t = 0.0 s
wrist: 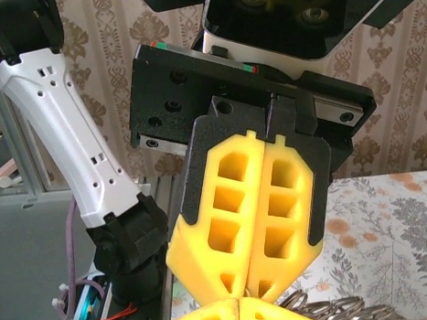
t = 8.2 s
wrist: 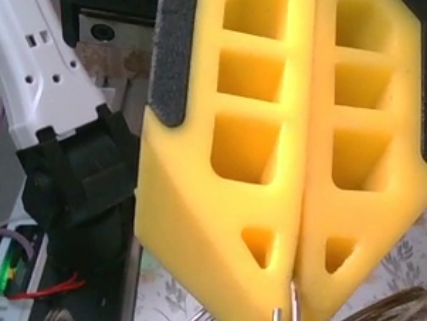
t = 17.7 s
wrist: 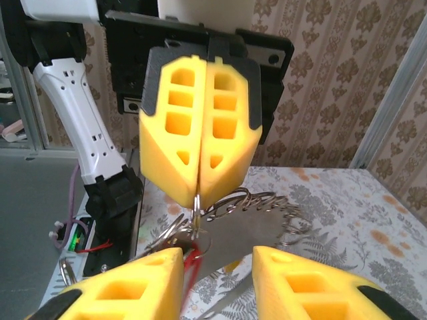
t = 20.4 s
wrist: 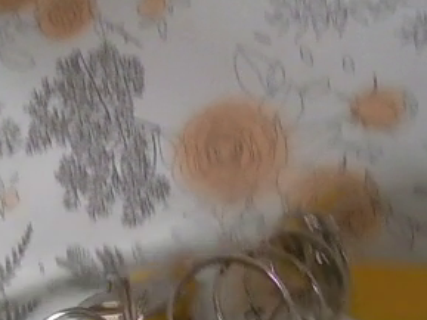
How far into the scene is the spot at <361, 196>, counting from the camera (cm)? 20.2 cm
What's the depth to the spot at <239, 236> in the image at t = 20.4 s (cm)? 20.5 cm
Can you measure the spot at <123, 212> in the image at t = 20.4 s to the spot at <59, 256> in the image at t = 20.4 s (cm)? 3.0 cm
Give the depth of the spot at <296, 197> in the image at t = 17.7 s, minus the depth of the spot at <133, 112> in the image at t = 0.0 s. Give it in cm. 54.1 cm
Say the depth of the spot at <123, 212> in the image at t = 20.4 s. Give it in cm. 21.7 cm
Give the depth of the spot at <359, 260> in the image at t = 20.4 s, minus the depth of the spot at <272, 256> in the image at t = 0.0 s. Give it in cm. 6.9 cm
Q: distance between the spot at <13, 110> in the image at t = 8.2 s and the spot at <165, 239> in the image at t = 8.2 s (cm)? 34.0 cm
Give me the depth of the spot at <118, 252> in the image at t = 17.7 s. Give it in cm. 47.7 cm
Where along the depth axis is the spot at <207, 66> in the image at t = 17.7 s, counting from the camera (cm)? 11.8 cm
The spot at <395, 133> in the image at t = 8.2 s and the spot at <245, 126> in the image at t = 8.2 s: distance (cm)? 2.5 cm
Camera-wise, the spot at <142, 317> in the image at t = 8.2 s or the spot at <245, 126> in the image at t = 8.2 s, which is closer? the spot at <245, 126> in the image at t = 8.2 s
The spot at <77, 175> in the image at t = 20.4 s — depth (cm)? 22.7 cm
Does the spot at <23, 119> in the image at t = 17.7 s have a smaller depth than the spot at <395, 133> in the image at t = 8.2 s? no
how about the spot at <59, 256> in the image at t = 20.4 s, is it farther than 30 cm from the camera no
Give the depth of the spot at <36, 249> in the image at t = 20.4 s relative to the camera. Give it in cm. 21.9 cm
